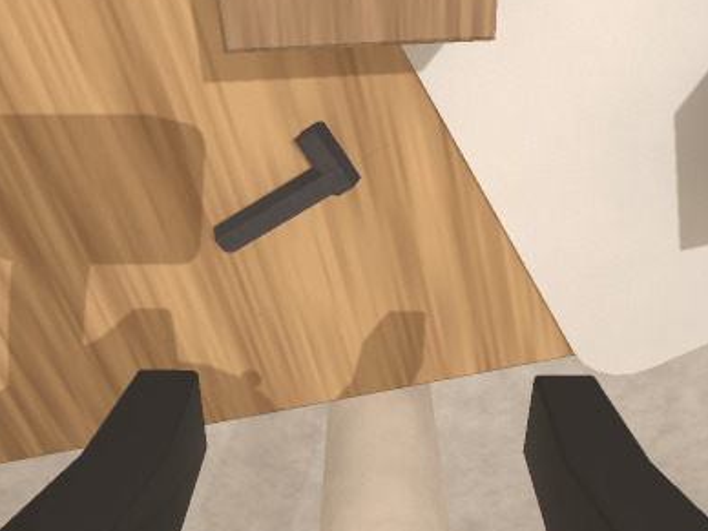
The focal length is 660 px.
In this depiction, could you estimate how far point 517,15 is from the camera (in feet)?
0.447

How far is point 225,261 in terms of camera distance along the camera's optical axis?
168 mm

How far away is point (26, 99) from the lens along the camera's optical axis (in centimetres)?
14.8

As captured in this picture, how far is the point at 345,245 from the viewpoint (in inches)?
6.50

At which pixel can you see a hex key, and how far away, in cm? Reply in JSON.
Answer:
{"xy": [292, 194], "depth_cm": 15.1}

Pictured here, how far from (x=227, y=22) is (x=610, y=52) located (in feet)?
0.273

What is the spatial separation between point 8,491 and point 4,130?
145.7 cm

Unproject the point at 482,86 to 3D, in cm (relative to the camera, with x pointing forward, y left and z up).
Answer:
(14.4, -2.9, 4.0)

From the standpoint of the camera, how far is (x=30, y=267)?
169 millimetres

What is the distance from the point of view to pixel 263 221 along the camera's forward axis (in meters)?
0.154

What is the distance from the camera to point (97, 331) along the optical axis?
0.179m

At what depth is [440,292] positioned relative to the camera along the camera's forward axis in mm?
171

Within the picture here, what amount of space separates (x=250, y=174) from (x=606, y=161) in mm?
84

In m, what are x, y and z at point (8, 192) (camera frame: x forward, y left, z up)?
(0.159, 0.084, 0.018)
